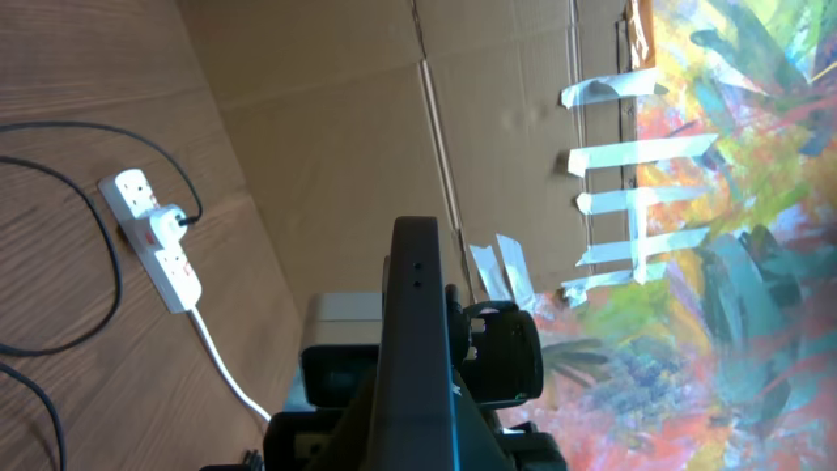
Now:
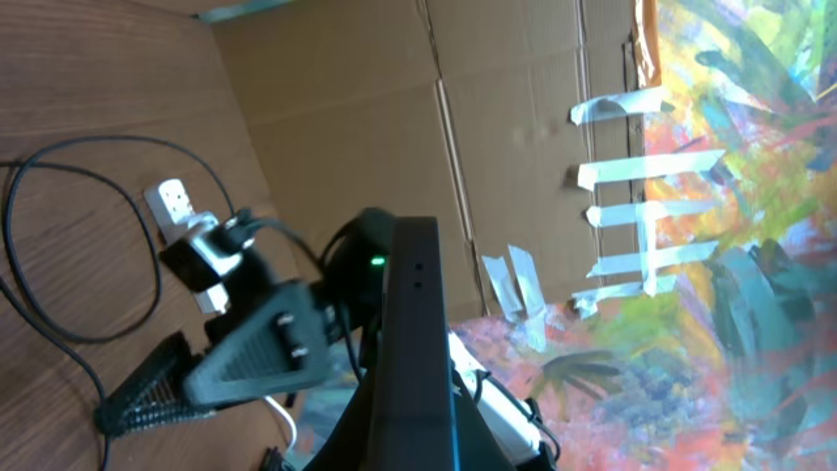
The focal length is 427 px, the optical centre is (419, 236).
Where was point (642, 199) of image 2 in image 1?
[634, 185]
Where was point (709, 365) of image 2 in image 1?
[697, 351]
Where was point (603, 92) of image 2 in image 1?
[595, 73]
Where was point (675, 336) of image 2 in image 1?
[664, 324]
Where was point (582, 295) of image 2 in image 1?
[572, 283]
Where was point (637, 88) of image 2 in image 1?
[630, 69]
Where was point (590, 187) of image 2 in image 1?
[580, 173]
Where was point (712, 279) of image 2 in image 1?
[702, 266]
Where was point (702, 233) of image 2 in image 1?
[693, 220]
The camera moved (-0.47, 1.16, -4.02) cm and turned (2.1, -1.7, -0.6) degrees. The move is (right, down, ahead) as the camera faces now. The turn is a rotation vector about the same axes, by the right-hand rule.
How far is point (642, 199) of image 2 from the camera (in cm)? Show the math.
Match in image 1: (634, 185)
Lens distortion: small
Without the rotation = (634, 185) rotated by (-2.1, 1.7, 0.6) degrees = (650, 202)
Shift in x = 650 - 642 = 8 px, too small to triangulate
Depth ≈ 99.9 cm
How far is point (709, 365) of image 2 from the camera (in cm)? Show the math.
Match in image 1: (697, 351)
Lens distortion: small
Without the rotation = (697, 351) rotated by (-2.1, 1.7, 0.6) degrees = (717, 374)
Shift in y = 374 - 365 = 9 px, too small to triangulate
Depth ≈ 118.2 cm
